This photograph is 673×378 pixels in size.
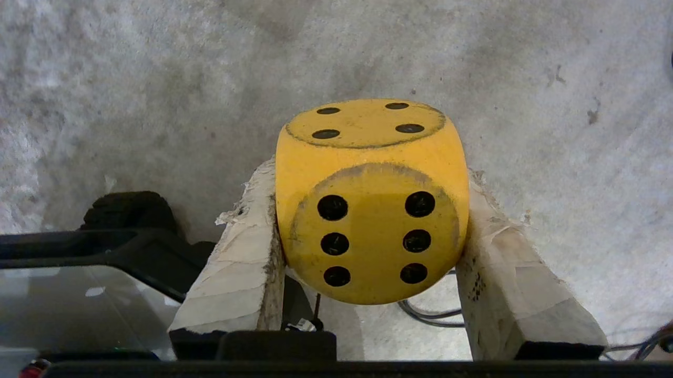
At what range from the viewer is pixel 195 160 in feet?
1.724

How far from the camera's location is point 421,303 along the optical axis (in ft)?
2.023

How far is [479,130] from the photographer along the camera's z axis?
494mm

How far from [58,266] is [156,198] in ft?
0.710

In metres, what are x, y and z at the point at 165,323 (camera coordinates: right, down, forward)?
(-0.161, 0.124, 0.313)

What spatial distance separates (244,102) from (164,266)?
26.4 cm

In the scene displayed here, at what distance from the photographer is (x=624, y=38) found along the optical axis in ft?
1.474

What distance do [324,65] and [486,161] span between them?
27.7 centimetres

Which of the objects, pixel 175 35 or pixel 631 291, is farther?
pixel 631 291

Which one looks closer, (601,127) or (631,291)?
(601,127)

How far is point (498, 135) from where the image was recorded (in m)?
0.495

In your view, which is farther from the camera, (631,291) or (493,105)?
(631,291)

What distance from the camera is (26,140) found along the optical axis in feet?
1.723

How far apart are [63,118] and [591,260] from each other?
874mm

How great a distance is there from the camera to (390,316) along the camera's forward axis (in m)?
0.639

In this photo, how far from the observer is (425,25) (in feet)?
1.484

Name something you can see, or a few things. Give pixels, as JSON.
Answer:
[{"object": "yellow die", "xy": [370, 202]}]

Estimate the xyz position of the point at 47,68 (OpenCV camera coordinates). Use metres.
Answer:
(-0.424, -0.179, 0.488)
